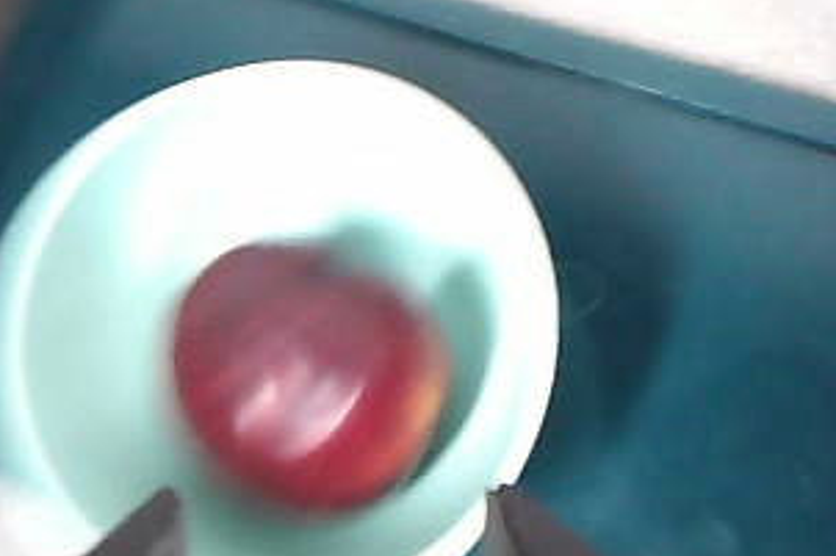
the plum grip opening: 2.3 inches
the bowl distance from viewpoint: 11.2 inches
the plum camera depth: 9.9 inches
